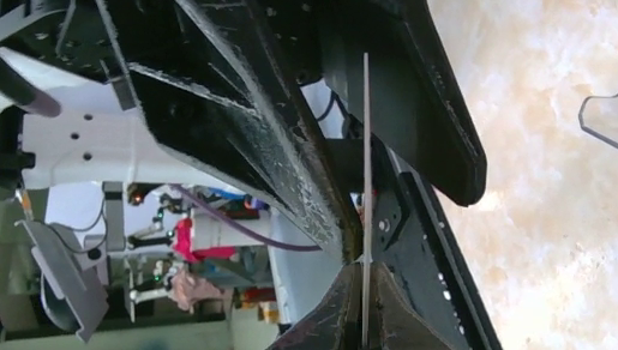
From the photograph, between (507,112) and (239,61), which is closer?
(239,61)

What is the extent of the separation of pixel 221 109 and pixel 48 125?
37.0 centimetres

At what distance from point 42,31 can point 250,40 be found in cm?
18.7

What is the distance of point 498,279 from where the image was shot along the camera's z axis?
379 millimetres

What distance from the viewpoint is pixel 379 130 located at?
0.456 feet

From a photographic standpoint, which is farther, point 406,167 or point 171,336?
point 171,336

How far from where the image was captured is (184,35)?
0.471 ft

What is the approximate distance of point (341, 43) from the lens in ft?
0.466

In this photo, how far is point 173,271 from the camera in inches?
148.28

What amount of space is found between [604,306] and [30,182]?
0.445 m

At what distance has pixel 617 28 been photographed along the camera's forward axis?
27.5 centimetres

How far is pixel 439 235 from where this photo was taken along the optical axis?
46.9 centimetres

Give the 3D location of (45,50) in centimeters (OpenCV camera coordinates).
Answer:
(-12.5, -5.9, 27.0)

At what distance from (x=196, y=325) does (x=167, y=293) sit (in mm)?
963

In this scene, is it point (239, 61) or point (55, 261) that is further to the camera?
point (55, 261)

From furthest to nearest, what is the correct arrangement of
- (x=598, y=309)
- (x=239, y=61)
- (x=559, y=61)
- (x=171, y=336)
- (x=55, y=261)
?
(x=171, y=336)
(x=55, y=261)
(x=559, y=61)
(x=598, y=309)
(x=239, y=61)

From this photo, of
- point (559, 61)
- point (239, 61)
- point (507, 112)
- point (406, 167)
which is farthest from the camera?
point (406, 167)

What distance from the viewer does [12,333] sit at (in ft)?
15.604

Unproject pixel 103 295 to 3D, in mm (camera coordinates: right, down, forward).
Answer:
(-354, 212, 950)

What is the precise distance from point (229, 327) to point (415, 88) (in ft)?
15.451

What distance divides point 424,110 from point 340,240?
36 millimetres

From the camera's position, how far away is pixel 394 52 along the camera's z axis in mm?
120

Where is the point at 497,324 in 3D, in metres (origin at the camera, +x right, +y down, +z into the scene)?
(0.145, 0.115, 0.380)
